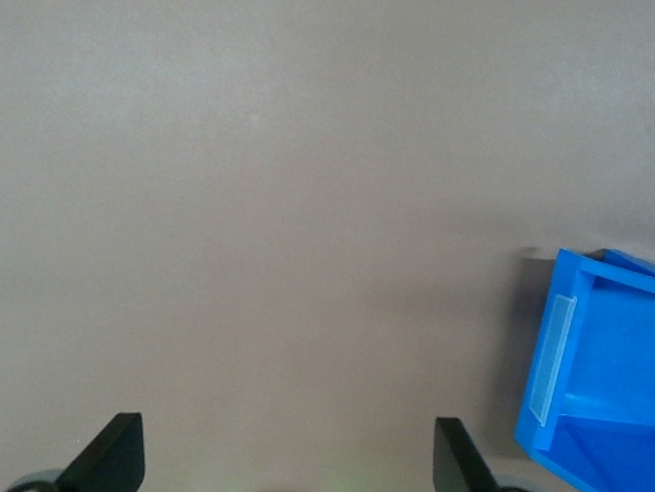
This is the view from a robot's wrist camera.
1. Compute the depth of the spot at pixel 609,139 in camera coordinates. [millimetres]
563 mm
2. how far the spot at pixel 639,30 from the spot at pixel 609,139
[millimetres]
116 mm
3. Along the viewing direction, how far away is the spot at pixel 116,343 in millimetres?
644 mm
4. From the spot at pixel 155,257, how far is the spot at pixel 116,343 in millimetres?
132 mm
